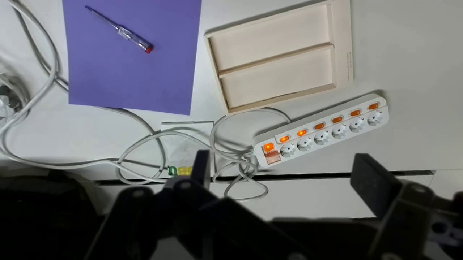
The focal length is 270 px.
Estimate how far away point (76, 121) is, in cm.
61.5
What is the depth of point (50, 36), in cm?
52.6
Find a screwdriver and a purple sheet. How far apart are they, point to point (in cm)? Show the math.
Screwdriver: at (124, 33), depth ≈ 52.5 cm
Purple sheet: at (134, 81), depth ≈ 57.7 cm
Offset in the image plane ≈ 8.6 cm
Depth offset = 57.7 - 52.5 = 5.2 cm
Distance = sqrt(offset in the image plane^2 + depth offset^2) = sqrt(8.6^2 + 5.2^2) = 10.0 cm
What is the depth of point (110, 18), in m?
0.518
